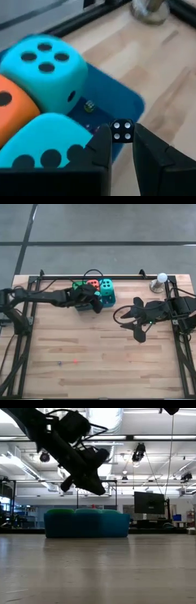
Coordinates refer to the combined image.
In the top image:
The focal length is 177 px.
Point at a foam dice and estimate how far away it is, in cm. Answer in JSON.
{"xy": [46, 67], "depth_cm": 19.0}
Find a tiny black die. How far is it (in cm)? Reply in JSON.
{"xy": [121, 130], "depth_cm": 10.1}
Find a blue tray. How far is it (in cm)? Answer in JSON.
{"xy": [118, 101], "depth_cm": 24.4}
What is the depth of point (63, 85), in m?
0.194
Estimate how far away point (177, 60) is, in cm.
37.8
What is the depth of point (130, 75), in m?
0.329
